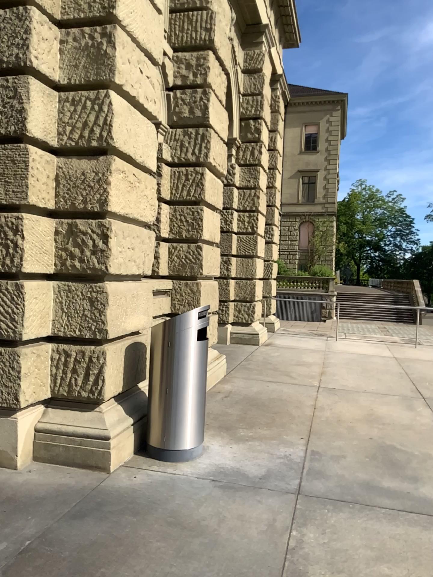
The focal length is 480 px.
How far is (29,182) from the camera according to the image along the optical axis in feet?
11.8

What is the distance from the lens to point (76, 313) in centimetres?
389

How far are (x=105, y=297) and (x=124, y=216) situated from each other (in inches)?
27.3

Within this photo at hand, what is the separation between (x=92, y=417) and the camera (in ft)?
12.4

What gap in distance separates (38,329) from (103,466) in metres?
1.19

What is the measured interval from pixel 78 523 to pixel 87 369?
4.13 ft

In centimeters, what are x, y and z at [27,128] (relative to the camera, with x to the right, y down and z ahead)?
(-146, -119, 367)

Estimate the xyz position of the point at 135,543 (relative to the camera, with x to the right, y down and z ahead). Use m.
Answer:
(-0.45, 1.46, 2.65)

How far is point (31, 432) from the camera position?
3.71m

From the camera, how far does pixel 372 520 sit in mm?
2990

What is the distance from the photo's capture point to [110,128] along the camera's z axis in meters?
3.86

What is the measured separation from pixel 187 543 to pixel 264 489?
0.80 metres

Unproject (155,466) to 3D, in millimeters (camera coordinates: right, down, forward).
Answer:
(-466, 1433, 3689)

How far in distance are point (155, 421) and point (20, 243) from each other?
5.82 feet

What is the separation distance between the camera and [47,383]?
3.83 m

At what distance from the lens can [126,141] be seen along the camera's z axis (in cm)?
395

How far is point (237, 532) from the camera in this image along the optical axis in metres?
2.82
